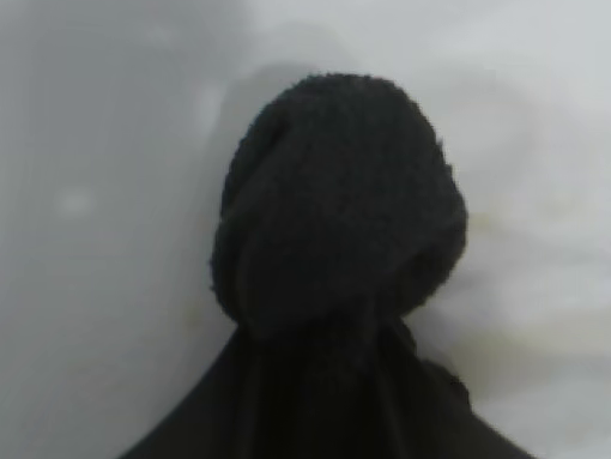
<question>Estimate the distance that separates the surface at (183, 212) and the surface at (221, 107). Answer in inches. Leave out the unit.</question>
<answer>1.0</answer>
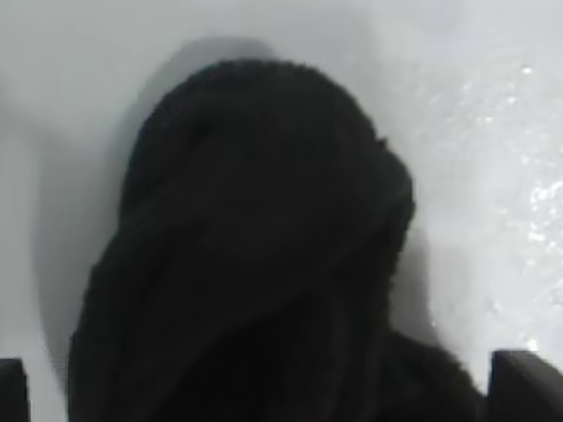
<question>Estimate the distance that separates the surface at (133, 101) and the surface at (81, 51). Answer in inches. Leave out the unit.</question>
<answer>0.5</answer>
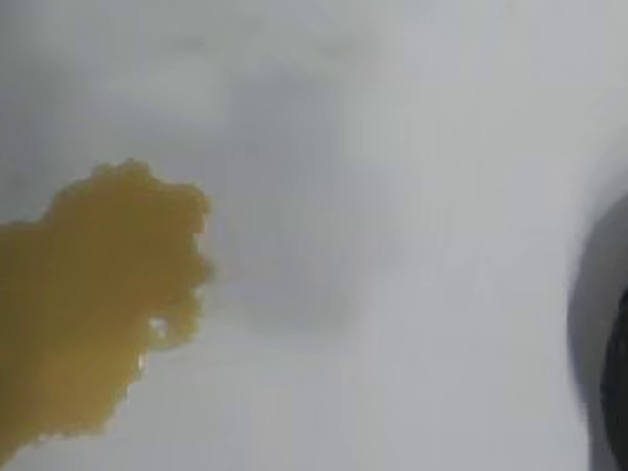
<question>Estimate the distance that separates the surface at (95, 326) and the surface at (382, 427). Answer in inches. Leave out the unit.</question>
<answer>3.0</answer>
